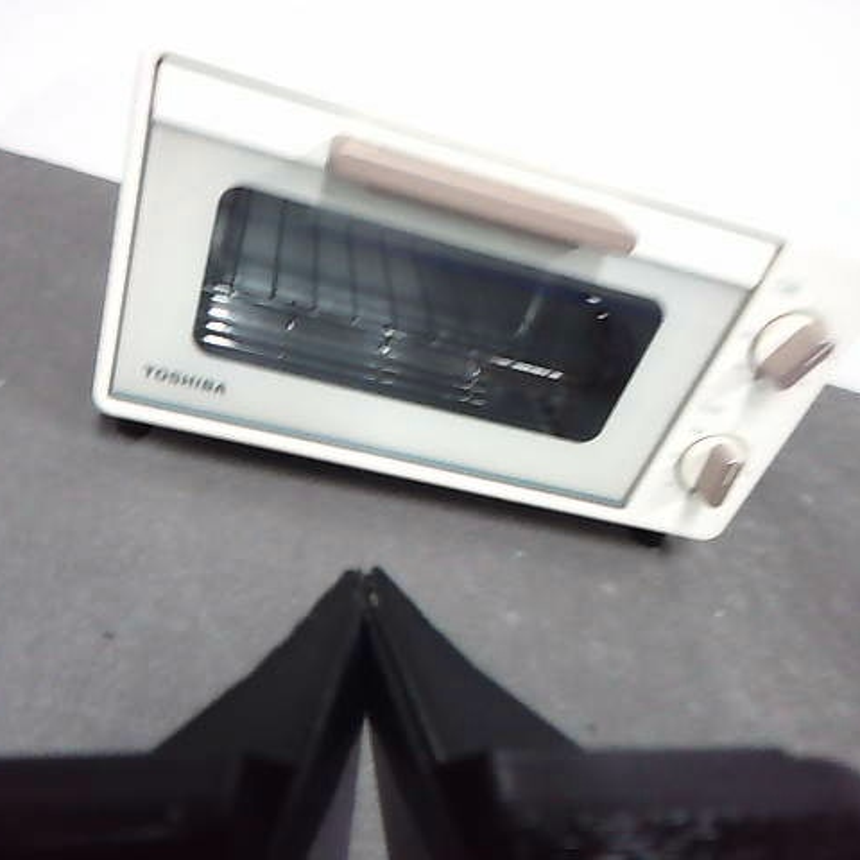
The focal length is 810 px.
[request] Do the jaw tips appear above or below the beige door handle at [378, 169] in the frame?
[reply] Below.
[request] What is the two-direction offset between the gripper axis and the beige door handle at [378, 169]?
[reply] 0.005 metres to the right / 0.055 metres up.
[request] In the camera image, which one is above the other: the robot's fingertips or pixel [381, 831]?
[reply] The robot's fingertips.
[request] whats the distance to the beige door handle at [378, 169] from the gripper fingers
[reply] Approximately 0.249 metres.
